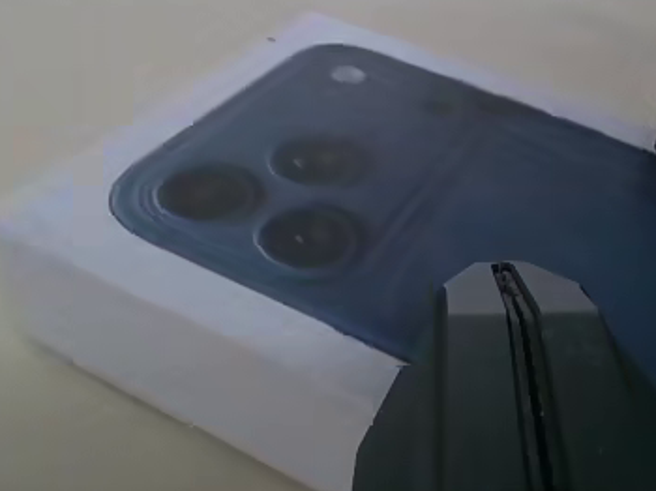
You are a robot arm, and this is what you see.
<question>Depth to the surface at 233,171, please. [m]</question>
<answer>0.137</answer>
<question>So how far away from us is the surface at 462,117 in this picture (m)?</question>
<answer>0.156</answer>
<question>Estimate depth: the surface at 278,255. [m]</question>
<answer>0.121</answer>
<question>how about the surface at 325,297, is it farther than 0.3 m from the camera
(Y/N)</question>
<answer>N</answer>
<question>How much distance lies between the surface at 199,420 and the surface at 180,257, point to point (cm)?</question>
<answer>2.5</answer>
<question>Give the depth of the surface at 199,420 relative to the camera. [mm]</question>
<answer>119</answer>
